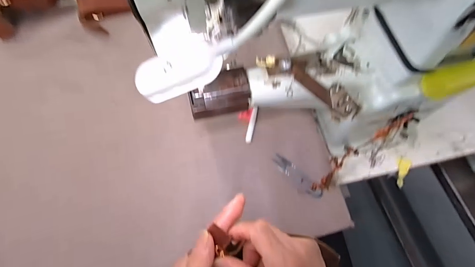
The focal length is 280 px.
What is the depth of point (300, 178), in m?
0.485
